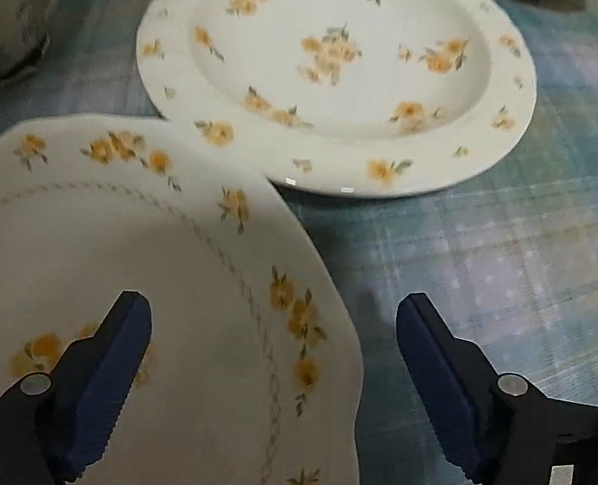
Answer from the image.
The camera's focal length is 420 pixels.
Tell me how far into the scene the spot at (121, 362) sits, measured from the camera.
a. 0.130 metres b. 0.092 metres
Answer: b
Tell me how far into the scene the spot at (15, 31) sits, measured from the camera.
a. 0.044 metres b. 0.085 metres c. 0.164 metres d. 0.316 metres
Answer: c
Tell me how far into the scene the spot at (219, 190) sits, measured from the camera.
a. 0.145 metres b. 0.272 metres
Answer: a
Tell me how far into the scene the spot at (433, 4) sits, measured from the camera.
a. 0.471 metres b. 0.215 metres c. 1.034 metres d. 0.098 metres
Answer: b
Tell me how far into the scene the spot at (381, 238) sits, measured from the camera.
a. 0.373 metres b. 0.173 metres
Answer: b
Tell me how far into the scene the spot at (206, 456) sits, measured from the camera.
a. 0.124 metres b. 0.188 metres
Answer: a
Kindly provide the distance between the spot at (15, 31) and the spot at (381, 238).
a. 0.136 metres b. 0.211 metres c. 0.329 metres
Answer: b
